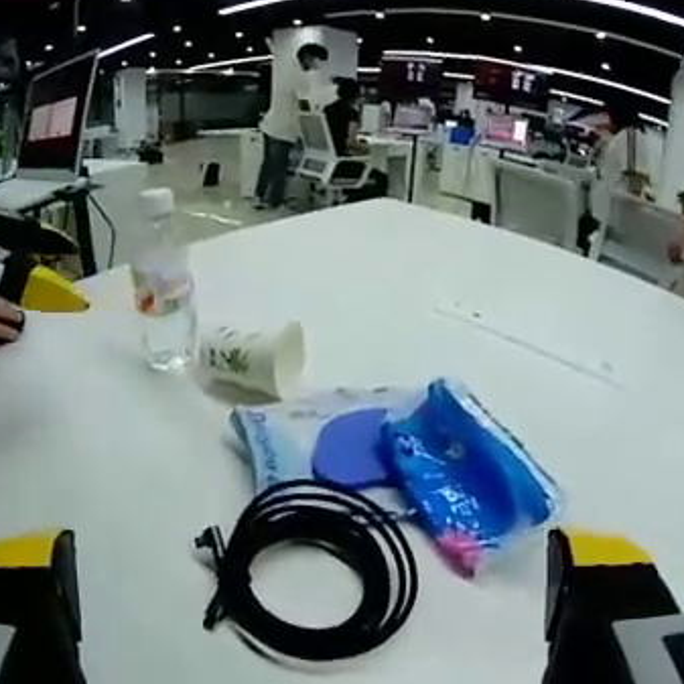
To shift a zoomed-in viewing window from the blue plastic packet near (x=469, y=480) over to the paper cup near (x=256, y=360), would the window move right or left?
left
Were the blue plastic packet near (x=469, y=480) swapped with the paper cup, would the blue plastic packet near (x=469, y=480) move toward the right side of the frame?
no
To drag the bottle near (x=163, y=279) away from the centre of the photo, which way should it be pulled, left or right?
left
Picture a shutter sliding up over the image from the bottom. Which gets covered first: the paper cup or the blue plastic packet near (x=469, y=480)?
the blue plastic packet
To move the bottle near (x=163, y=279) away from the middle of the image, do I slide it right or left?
left
